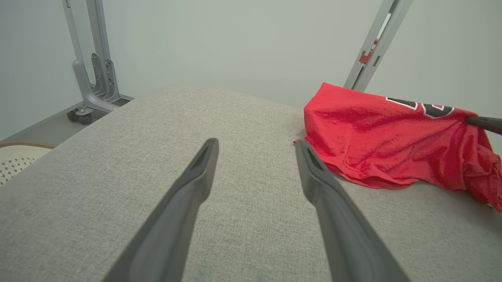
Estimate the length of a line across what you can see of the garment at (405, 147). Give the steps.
Actual size ≈ 13.2 cm
Opposite edges: (397, 188), (414, 102)
Size in the image = √((414 − 397)² + (188 − 102)²) = 88 px
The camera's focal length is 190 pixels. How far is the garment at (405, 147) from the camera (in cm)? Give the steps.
Depth = focal length × actual size ÷ size in the image = 190 × 13.2 ÷ 88 = 28.5 cm
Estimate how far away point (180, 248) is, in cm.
6.2
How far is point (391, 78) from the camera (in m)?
0.652
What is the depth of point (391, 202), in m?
0.249
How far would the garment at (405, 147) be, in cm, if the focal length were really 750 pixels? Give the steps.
Depth = focal length × actual size ÷ size in the image = 750 × 13.2 ÷ 88 = 112.5 cm
